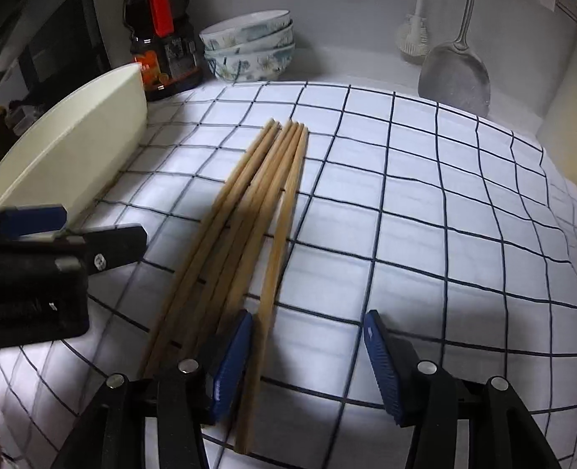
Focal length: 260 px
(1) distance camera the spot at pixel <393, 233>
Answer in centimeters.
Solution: 15
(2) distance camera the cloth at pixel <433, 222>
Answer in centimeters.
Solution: 15
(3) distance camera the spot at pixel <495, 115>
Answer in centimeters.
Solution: 27
